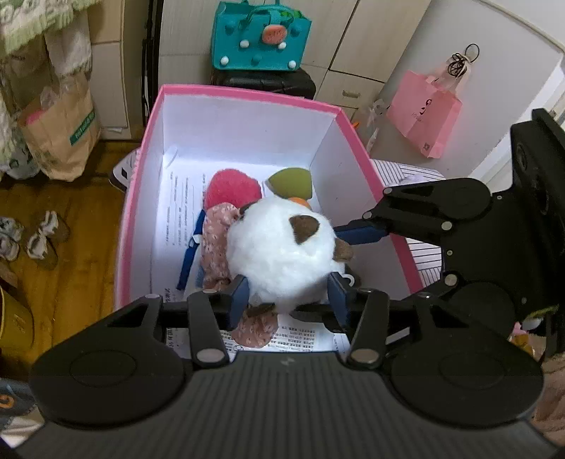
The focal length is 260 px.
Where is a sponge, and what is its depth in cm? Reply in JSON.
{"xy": [293, 182], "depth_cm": 31.3}
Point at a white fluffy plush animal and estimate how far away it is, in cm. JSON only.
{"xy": [283, 246], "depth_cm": 15.2}
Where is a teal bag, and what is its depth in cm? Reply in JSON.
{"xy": [261, 37], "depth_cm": 65.7}
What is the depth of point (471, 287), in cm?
10.9
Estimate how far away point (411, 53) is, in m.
0.962
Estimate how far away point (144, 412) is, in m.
0.034
